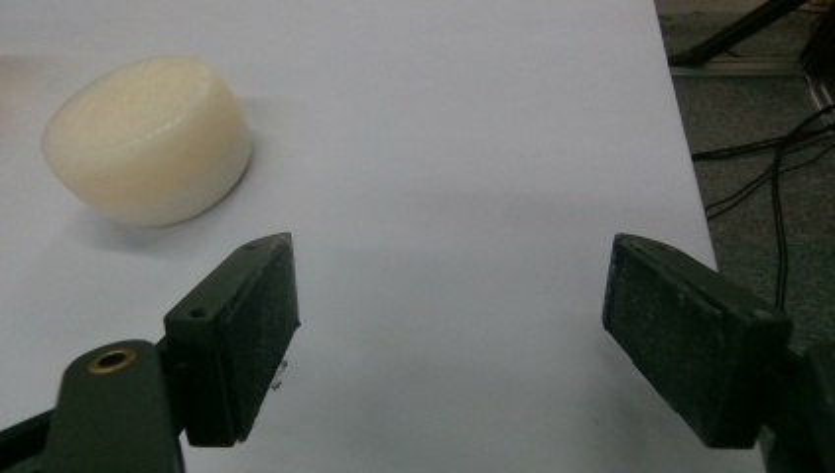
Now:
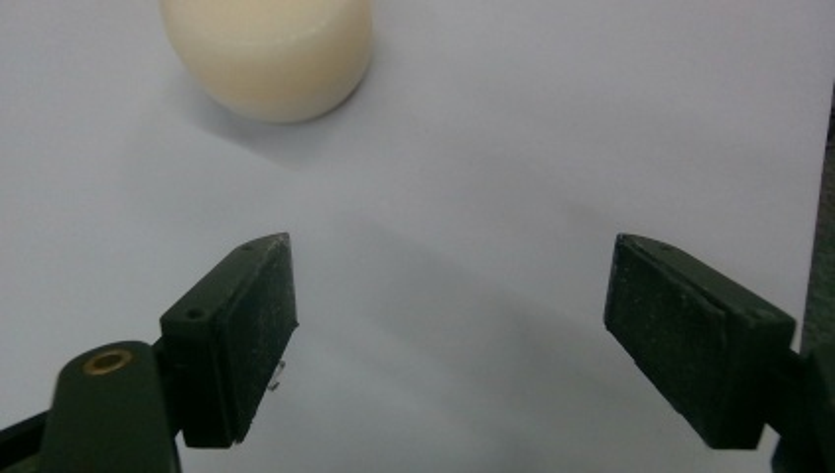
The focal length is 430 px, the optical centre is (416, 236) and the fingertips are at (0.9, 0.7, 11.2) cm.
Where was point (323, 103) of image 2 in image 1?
[210, 192]
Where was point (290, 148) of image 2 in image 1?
[183, 243]
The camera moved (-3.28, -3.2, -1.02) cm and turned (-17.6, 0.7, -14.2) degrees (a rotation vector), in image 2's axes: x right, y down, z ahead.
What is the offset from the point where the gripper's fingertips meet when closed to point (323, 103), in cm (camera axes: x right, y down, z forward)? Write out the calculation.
Same point in image 1: (210, 192)
Lens distortion: small
Corrected for the turn = (210, 192) rotated by (17.6, -0.7, 14.2) degrees = (218, -8)
Parallax in y = -8 − 103 = -111 px
Pixels from centre = -8 − 236 = -244 px
Depth = (focal length × move down − pixels from centre × move ahead) ÷ parallax = (430 × (-3.2) − (-244) × (-1.02)) ÷ (-111) = (-1376 − 248.88) ÷ (-111) = -1624.88 ÷ (-111) = 14.6 cm
Right of the camera = (x − centre x) × depth ÷ focal length = (323 − 416) × 14.6 ÷ 430 = -3.2 cm
Down from the camera = (y − centre y) × depth ÷ focal length = (103 − 236) × 14.6 ÷ 430 = -4.5 cm
From the fingertips = (right, down, depth) − fingertips = (-3.2, -4.5, 14.6) − (0.9, 0.7, 11.2) = (-4.1, -5.2, 3.4) cm
Between the fingers? no
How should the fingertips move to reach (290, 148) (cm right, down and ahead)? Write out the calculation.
Same point in image 1: (183, 243)
Lens distortion: small
Corrected for the turn = (183, 243) rotated by (17.6, -0.7, 14.2) degrees = (183, 44)
Parallax in x = 183 − 290 = -107 px
Pixels from centre = 183 − 416 = -233 px
Depth = (focal length × move right − pixels from centre × move ahead) ÷ parallax = (430 × (-3.28) − (-233) × (-1.02)) ÷ (-107) = (-1410.4 − 237.66) ÷ (-107) = -1648.06 ÷ (-107) = 15.4 cm
Right of the camera = (x − centre x) × depth ÷ focal length = (290 − 416) × 15.4 ÷ 430 = -4.5 cm
Down from the camera = (y − centre y) × depth ÷ focal length = (148 − 236) × 15.4 ÷ 430 = -3.2 cm
From the fingertips = (right, down, depth) − fingertips = (-4.5, -3.2, 15.4) − (0.9, 0.7, 11.2) = (-5.4, -3.9, 4.2) cm
Between the fingers? no
